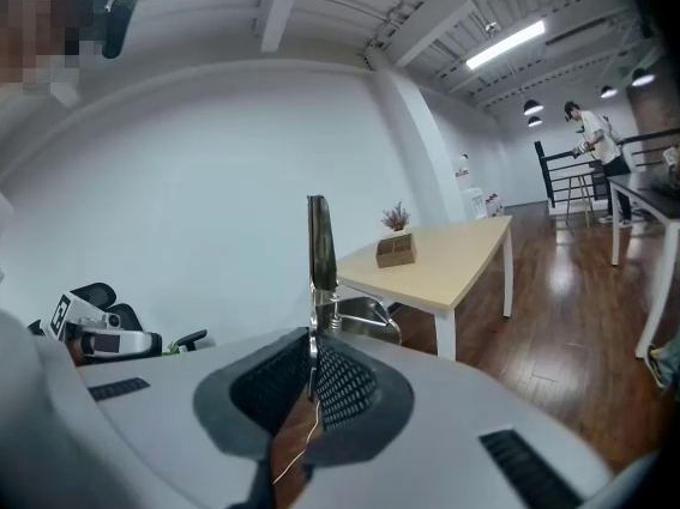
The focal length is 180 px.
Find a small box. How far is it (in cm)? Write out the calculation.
Position in the image: (395, 249)
Edge pixels: (377, 254), (414, 247)
Size in the image = sqrt((414 - 377)^2 + (254 - 247)^2) = 38 px
Real size: about 18.6 cm
Depth = focal length * real size / size in the image = 180 * 18.6 / 38 = 88.1 cm
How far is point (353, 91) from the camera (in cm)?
137.1
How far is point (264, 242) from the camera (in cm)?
109.7
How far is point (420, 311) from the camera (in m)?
1.530
